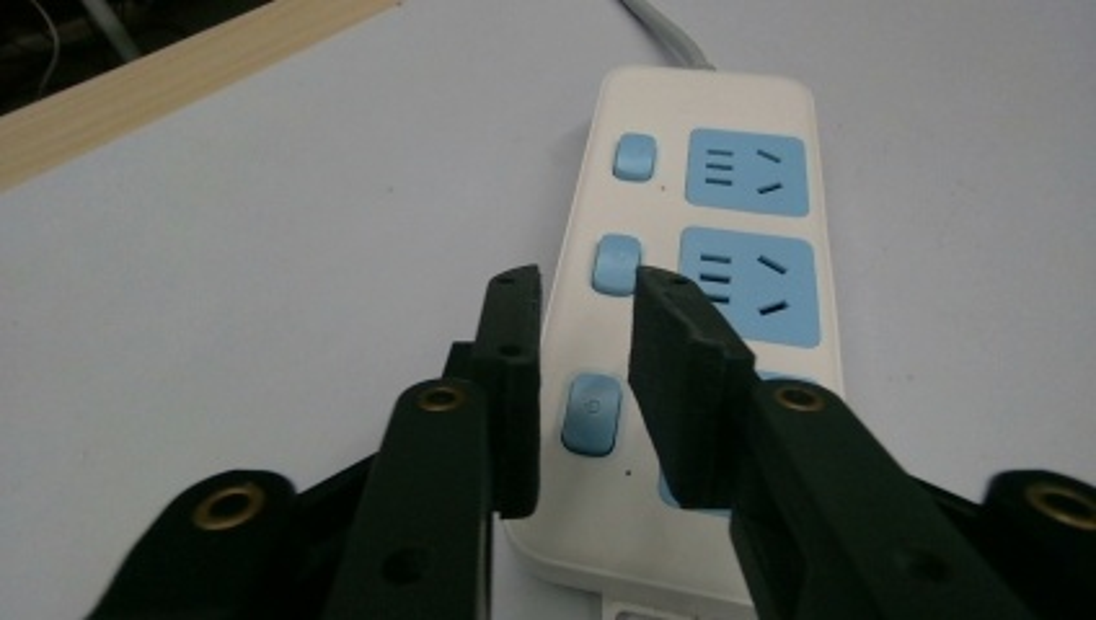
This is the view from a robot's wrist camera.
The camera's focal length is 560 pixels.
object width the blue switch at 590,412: 1 centimetre.
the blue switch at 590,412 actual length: 2 centimetres.
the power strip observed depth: 16 centimetres.
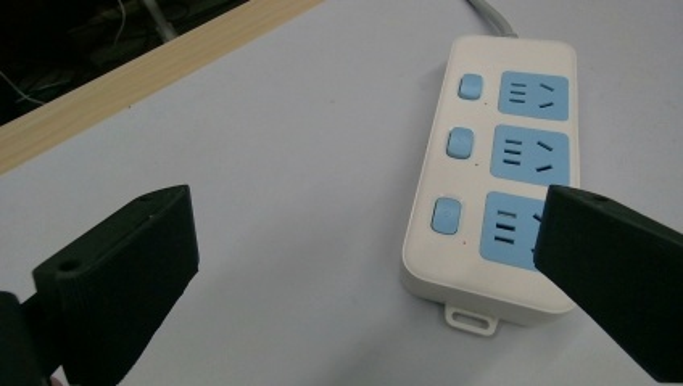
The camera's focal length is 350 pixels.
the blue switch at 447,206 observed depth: 16 centimetres.
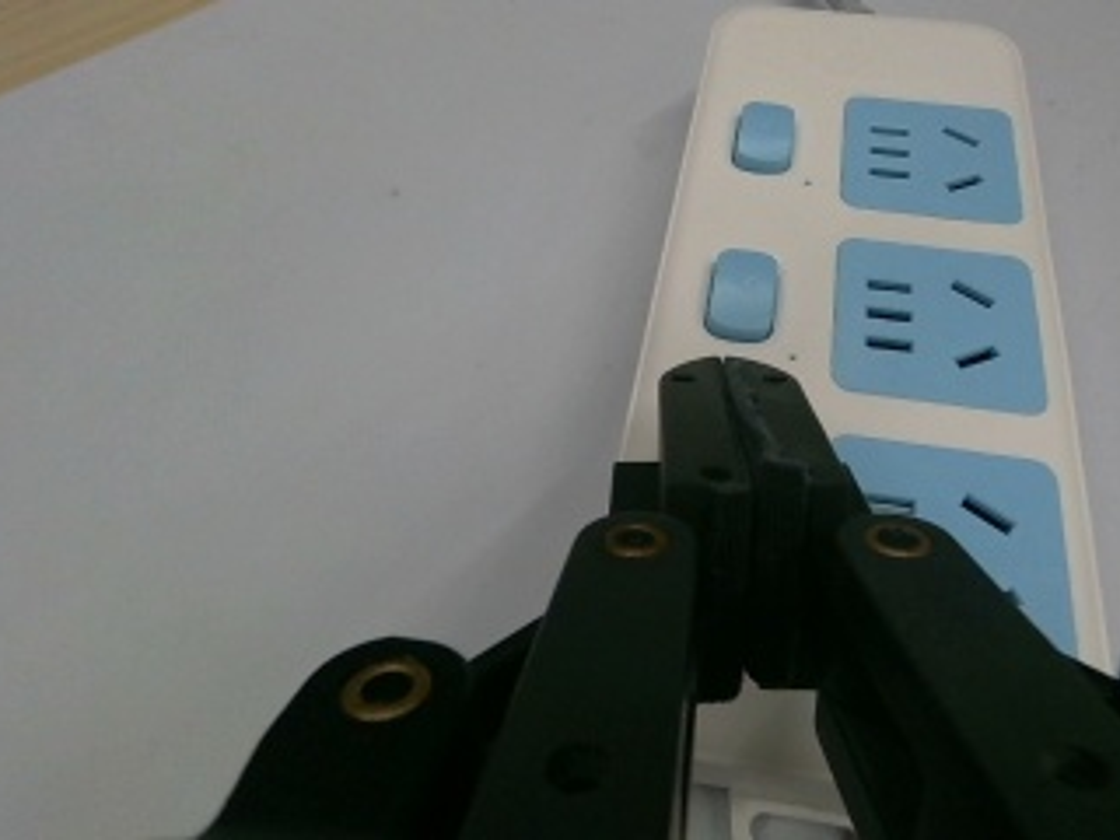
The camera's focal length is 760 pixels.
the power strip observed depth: 14 centimetres.
